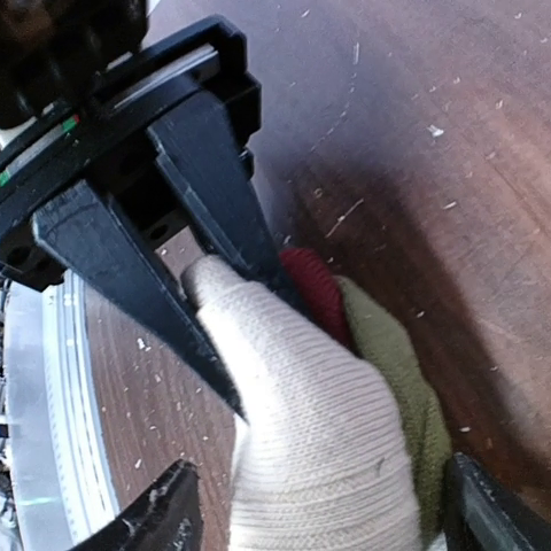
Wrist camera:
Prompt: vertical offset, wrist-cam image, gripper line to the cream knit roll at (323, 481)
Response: 1.9 centimeters up

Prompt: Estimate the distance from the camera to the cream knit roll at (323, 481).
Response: 7.2 centimeters

